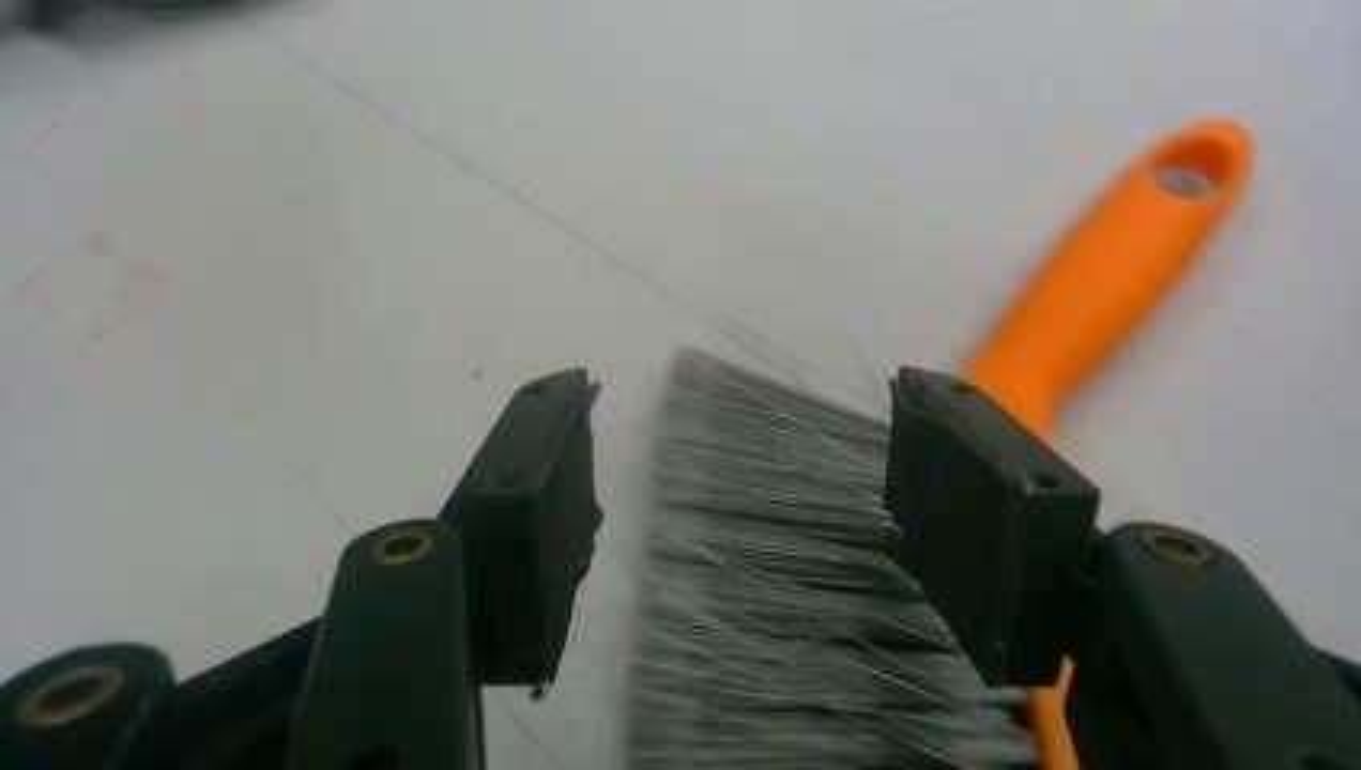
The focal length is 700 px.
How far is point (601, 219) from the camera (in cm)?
19.6
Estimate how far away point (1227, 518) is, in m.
0.136
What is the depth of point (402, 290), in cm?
19.0
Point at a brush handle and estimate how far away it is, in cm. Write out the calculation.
Location: (1121, 258)
Edges: (1076, 231), (1158, 297)
Size in the image = √((1158 − 1076)² + (297 − 231)²) = 105 px
True size ≈ 2.4 cm
Distance from the camera = focal length × true size / size in the image = 700 × 2.4 / 105 = 16.0 cm
